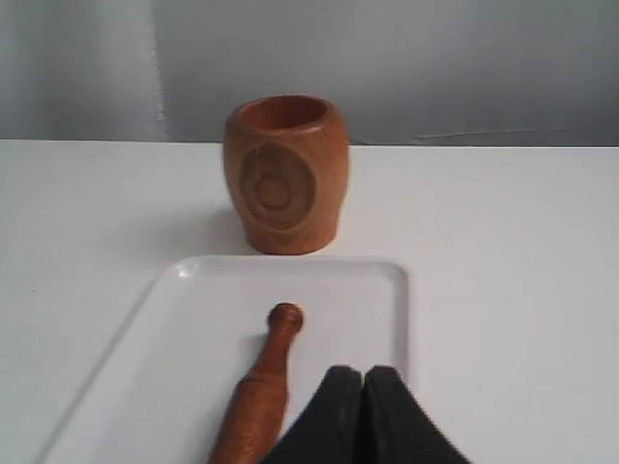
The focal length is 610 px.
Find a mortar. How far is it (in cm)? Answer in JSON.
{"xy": [287, 172], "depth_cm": 48.1}
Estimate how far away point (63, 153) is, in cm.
74.2
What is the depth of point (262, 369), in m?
0.379
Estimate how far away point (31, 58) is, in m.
0.768
